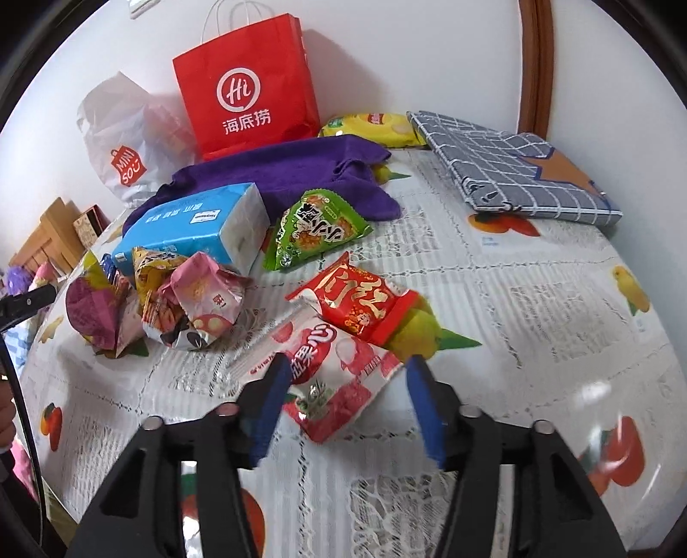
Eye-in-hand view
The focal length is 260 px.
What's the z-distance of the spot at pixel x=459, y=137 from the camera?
Estimated at 37.1 centimetres.
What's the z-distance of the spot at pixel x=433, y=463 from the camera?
Estimated at 10.5 centimetres.
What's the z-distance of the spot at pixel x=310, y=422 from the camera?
Estimated at 11.7 centimetres.
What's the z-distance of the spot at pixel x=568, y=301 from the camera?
Estimated at 15.6 centimetres.
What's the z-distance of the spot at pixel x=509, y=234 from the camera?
Estimated at 21.5 centimetres.
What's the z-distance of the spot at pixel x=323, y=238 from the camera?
Estimated at 20.9 centimetres.
